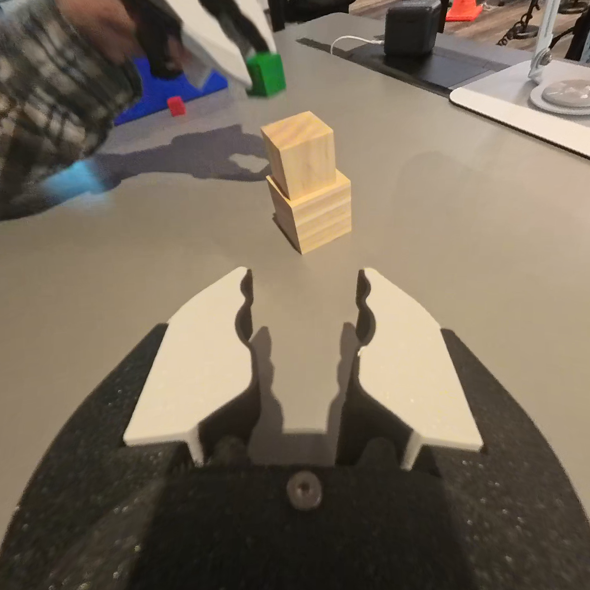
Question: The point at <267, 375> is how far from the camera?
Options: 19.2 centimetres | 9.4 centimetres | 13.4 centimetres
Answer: 19.2 centimetres

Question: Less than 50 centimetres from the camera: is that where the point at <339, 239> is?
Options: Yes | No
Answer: Yes

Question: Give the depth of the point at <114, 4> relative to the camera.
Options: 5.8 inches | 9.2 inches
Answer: 9.2 inches

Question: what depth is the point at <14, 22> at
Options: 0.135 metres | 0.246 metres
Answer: 0.246 metres

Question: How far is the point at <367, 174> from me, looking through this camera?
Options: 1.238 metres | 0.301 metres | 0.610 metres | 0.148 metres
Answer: 0.301 metres

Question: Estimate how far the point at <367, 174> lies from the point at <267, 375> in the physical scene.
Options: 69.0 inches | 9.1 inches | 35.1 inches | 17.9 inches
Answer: 9.1 inches

